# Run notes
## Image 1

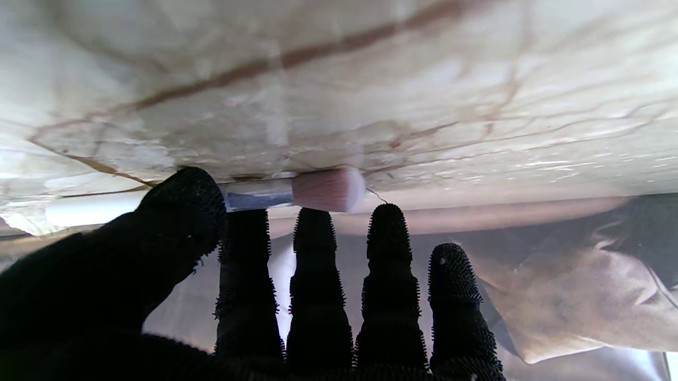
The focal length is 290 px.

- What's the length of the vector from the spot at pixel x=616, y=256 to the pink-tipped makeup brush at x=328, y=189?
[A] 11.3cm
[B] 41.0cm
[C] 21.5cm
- B
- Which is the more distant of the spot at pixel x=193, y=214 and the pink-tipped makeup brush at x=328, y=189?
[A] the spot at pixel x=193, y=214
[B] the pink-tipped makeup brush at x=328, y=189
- B
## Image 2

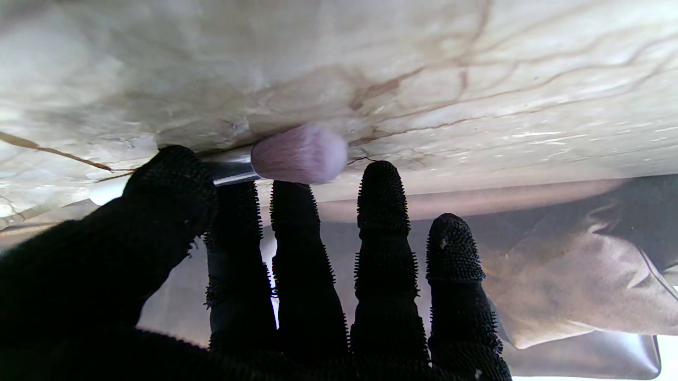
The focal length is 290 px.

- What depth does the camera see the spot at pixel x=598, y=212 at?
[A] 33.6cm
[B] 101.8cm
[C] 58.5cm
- A
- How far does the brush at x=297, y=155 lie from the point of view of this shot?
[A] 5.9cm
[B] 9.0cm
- B
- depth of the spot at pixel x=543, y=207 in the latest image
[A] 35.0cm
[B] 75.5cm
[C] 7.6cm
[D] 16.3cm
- A
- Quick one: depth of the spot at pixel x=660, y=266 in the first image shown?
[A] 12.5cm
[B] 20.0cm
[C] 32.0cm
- C
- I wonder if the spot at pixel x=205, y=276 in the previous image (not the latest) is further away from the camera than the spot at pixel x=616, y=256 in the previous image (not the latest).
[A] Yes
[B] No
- A
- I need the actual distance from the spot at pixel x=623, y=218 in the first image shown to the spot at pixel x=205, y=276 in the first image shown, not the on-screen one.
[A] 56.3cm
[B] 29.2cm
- A
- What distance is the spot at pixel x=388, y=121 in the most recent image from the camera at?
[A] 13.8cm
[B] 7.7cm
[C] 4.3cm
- B
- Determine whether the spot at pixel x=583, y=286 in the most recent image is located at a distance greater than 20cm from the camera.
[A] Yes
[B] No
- A
